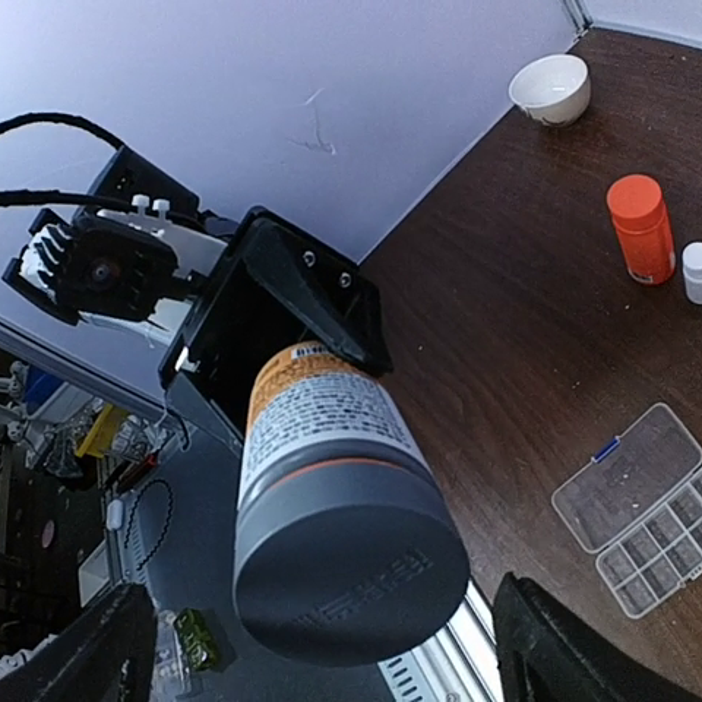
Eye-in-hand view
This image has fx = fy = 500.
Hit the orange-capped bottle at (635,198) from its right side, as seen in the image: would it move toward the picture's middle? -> yes
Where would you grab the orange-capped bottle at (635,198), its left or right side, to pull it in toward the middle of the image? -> left
